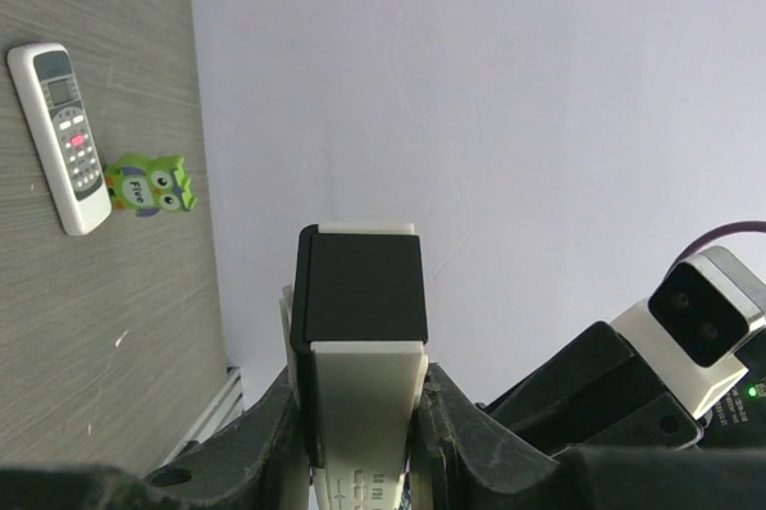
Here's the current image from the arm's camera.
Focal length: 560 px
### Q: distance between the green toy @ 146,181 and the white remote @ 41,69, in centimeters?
Approximately 12.2 centimeters.

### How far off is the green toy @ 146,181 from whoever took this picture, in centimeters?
Approximately 47.9 centimeters.

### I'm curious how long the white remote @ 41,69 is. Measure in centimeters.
Approximately 13.3 centimeters.

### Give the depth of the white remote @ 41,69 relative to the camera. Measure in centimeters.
Approximately 37.2 centimeters.

